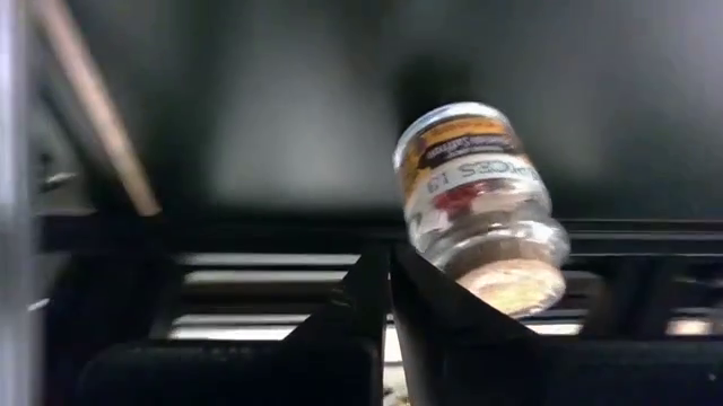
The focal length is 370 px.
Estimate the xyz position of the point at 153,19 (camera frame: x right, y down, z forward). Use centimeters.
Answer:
(-6.2, -5.5, 10.9)

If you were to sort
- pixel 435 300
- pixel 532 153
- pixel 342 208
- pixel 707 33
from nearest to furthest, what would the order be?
pixel 435 300 → pixel 707 33 → pixel 532 153 → pixel 342 208

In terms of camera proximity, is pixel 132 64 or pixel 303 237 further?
pixel 303 237

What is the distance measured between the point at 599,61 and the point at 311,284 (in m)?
0.16

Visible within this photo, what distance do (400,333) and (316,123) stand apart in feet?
0.27

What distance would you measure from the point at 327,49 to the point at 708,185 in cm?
17.9

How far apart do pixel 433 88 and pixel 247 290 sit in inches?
5.24

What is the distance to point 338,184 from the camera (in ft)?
0.53

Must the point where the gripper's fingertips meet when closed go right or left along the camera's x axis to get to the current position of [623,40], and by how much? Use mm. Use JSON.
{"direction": "right", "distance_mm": 73}

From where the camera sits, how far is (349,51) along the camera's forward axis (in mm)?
117

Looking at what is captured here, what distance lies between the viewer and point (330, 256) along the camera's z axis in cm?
18.3

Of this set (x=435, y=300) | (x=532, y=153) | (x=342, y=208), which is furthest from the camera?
(x=342, y=208)

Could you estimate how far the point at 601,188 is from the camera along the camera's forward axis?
16.4 cm

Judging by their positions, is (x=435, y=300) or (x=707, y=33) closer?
(x=435, y=300)

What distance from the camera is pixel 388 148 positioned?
0.15 metres

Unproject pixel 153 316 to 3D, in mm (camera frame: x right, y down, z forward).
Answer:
(-84, 47, 149)

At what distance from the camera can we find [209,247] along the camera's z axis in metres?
0.17

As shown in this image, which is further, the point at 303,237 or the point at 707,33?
the point at 303,237

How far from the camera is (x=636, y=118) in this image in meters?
0.14

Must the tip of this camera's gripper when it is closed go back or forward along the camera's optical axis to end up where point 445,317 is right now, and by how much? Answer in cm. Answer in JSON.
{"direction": "back", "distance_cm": 4.5}

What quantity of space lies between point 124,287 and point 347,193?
100mm

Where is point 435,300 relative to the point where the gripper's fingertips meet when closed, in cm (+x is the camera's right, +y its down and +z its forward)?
(0.4, 0.1, -3.9)

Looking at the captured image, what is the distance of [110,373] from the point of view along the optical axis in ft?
0.11

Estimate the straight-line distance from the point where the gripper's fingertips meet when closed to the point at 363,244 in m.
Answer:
0.07

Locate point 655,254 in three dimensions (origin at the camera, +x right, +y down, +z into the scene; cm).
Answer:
(15.3, 2.7, 18.7)

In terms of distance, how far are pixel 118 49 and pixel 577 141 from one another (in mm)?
168

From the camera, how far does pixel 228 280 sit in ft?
0.60
